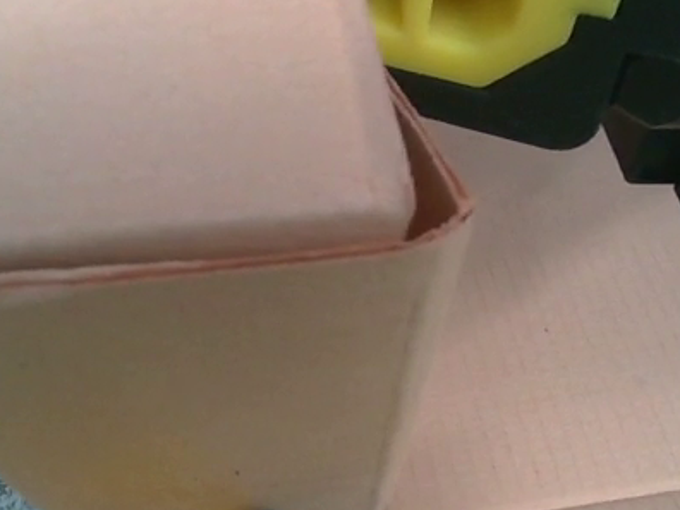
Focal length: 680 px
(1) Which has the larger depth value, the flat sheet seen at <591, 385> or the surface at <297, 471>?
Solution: The flat sheet seen at <591, 385>.
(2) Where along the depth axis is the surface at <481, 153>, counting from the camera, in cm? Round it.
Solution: 20 cm.
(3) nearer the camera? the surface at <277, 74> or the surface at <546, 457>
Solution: The surface at <277, 74>.
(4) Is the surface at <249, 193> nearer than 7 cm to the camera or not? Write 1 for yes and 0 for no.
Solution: 1
